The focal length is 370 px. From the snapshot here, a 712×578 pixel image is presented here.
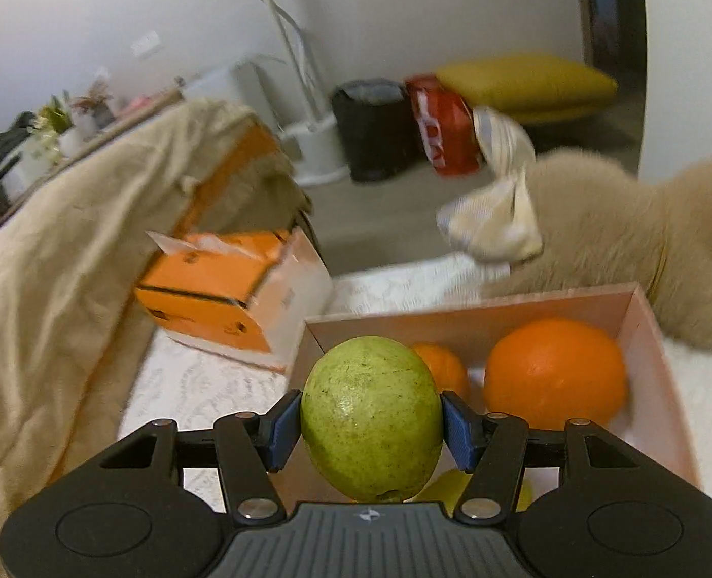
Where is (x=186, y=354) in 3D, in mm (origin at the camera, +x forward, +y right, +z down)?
(323, -158, 59)

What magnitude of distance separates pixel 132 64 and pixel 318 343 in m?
1.91

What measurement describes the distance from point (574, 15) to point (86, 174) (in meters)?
1.82

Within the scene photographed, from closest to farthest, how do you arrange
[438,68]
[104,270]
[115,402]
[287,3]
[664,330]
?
[664,330]
[115,402]
[104,270]
[287,3]
[438,68]

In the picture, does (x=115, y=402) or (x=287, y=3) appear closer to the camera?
(x=115, y=402)

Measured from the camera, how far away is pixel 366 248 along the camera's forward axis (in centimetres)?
120.0

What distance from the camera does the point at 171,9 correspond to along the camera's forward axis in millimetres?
1179

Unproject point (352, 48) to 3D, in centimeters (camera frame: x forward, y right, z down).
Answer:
(136.5, -2.2, -101.3)

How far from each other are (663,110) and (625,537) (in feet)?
2.69

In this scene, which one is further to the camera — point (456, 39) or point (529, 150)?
point (456, 39)

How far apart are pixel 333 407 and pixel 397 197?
1.32m

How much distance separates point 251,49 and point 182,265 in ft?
4.86

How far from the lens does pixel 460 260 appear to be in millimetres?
305

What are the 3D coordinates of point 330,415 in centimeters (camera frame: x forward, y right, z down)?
(10.3, -0.7, 3.6)

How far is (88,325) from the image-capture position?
0.30 m

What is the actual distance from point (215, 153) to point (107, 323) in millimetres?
343

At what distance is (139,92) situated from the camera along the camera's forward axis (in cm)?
145.1

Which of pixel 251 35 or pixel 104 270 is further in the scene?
pixel 251 35

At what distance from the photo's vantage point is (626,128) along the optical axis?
1.32 meters

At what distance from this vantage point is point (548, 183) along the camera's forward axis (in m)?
0.20

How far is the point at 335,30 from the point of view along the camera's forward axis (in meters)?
1.30

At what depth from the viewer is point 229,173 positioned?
0.58 metres

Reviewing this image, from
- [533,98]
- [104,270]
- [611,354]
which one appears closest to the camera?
[611,354]
